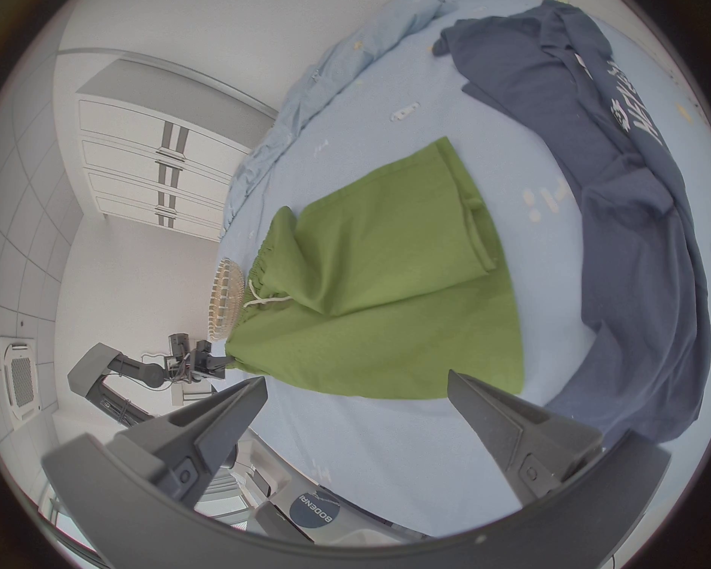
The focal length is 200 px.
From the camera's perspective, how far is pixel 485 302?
0.464ft

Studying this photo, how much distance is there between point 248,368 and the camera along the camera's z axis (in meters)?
0.351

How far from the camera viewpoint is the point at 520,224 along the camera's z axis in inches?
5.19

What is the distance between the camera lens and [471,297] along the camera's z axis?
0.150m

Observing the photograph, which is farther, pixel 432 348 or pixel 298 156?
pixel 298 156

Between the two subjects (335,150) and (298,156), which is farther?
(298,156)

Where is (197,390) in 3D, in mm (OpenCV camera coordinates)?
(-2574, 1746, 2392)

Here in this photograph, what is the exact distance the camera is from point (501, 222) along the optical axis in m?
0.143

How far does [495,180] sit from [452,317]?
13.8 centimetres

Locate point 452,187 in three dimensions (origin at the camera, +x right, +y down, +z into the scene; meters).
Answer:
(0.092, -0.091, 0.162)

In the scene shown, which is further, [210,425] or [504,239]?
[504,239]

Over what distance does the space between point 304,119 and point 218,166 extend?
44.94 inches

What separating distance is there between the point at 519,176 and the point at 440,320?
0.505 ft

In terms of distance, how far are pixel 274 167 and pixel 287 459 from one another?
2.830ft

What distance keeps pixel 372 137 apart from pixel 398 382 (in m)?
0.357

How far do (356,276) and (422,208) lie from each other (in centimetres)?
10.1

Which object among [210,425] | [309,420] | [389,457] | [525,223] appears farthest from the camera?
[309,420]

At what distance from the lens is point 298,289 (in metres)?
0.240

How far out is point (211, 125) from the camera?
0.859 m

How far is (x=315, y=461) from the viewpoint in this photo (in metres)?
0.239

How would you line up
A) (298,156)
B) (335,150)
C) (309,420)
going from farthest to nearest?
(298,156) > (335,150) > (309,420)

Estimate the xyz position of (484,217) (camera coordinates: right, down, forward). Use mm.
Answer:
(113, -58, 148)

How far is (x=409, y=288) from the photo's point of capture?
0.179 metres
